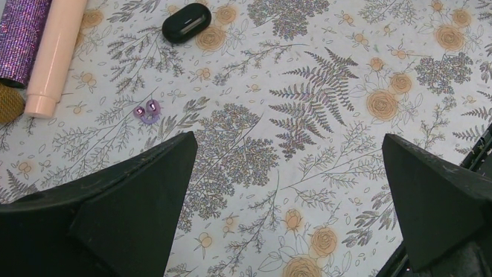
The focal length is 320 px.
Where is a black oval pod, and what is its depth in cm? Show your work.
Location: (186, 22)
Edges: (165, 37), (208, 9)
Size in pixels = sqrt((208 - 165)**2 + (37 - 9)**2) = 51 px
Real size ~ 6.6 cm
Distance from the camera = focal length * real size / size in pixels = 320 * 6.6 / 51 = 41.4 cm
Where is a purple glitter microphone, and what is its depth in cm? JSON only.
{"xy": [24, 13], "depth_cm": 37.8}
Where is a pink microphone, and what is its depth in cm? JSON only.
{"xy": [61, 27], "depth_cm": 38.1}
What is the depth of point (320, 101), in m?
0.40
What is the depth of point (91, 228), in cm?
7.3
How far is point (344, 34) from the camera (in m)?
0.43
